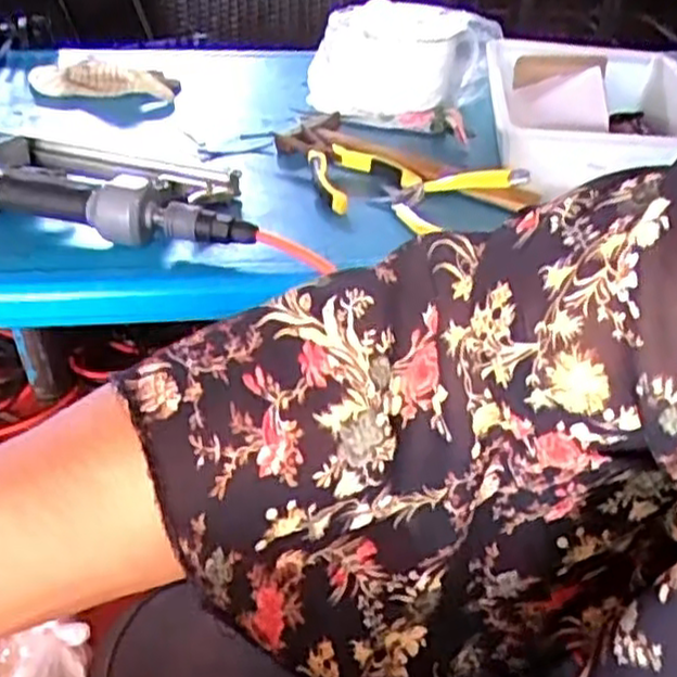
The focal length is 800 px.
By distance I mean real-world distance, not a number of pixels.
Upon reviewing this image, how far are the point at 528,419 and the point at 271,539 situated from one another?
0.307 feet

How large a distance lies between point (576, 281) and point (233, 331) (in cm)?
10.7

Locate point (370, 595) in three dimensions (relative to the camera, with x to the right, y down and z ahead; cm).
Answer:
(1.3, 10.0, 31.3)

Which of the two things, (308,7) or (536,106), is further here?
(308,7)

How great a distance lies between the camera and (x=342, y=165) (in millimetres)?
779

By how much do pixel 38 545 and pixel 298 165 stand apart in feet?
2.07

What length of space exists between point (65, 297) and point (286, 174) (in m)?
0.28

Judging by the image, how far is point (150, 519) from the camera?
8.92 inches

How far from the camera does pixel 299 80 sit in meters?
1.05

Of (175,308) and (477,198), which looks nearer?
(175,308)

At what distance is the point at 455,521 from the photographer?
288 millimetres

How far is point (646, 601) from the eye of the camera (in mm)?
234

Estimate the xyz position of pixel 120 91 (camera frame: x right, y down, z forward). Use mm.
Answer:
(-271, -308, 989)

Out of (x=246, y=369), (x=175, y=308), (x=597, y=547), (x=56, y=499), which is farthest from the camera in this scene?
(x=175, y=308)

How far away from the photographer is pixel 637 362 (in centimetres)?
22.8

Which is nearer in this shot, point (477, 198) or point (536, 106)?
point (477, 198)

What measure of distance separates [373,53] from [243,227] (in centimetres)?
33.9

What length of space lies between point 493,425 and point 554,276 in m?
0.06

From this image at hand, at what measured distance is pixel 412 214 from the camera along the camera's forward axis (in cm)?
71.7

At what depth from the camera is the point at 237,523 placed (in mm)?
251

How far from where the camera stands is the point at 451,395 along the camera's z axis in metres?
0.26

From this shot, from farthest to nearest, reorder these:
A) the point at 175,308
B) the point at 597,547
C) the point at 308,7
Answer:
the point at 308,7 > the point at 175,308 > the point at 597,547

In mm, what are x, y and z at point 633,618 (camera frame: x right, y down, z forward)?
(87, 83, 238)
